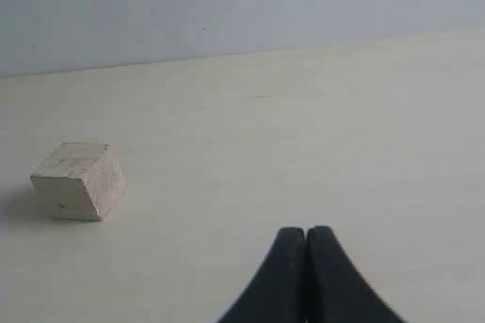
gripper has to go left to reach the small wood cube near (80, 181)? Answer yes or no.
Yes
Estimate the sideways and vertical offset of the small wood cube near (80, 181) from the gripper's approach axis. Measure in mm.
left by 177, down by 96
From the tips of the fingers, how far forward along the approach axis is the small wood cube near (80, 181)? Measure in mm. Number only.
245
